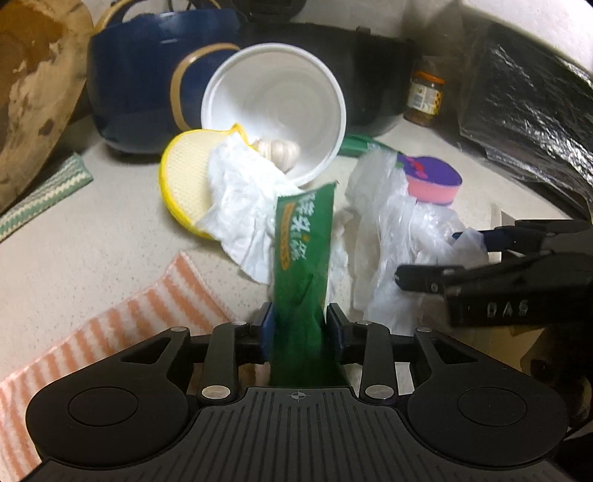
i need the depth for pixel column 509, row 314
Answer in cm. Roughly 9.6cm.
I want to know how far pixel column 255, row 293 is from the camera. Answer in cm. Looks like 19.1cm.
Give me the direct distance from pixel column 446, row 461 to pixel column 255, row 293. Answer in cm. Best guess: 16.8cm.
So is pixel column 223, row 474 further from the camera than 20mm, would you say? Yes.
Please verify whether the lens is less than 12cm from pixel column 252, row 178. No.
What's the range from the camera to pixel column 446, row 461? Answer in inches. The camera is 1.4in from pixel column 446, row 461.
